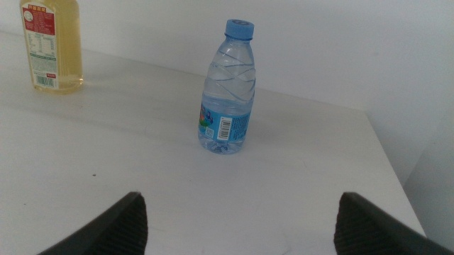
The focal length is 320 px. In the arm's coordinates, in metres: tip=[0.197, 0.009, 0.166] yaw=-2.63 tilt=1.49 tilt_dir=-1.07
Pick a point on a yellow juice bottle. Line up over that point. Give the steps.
Yellow juice bottle: pixel (51, 23)
Spot straight below the gripper: below the image
Offset right in the image: about -0.241 m
Offset up in the image: about 0.345 m
Image right, in the arm's axes = (cos(yaw), sin(yaw)) = (cos(-2.63), sin(-2.63)) = (-0.872, -0.490)
Image up, in the arm's axes = (-sin(yaw), cos(yaw)) = (0.490, -0.872)
Move = offset right * image right + offset up * image up = -0.241 * (-0.872, -0.490) + 0.345 * (0.490, -0.872) = (0.379, -0.183) m
New position = tip + move = (0.197, 0.009) + (0.379, -0.183) = (0.576, -0.174) m
Length of the move = sqrt(0.379^2 + (-0.183)^2) = 0.421 m
Lined up before the move (within 0.02 m)? 0.421 >= 0.02, so no
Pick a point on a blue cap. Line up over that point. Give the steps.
Blue cap: pixel (238, 27)
Spot straight below the gripper: below the image
Offset right in the image: about 0.001 m
Offset up in the image: about 0.270 m
Image right, in the arm's axes = (cos(yaw), sin(yaw)) = (cos(-2.63), sin(-2.63)) = (-0.872, -0.490)
Image up, in the arm's axes = (-sin(yaw), cos(yaw)) = (0.490, -0.872)
Move = offset right * image right + offset up * image up = 0.001 * (-0.872, -0.490) + 0.270 * (0.490, -0.872) = (0.131, -0.236) m
New position = tip + move = (0.197, 0.009) + (0.131, -0.236) = (0.328, -0.227) m
Length of the move = sqrt(0.131^2 + (-0.236)^2) = 0.270 m
Lined up before the move (within 0.02 m)? 0.270 >= 0.02, so no
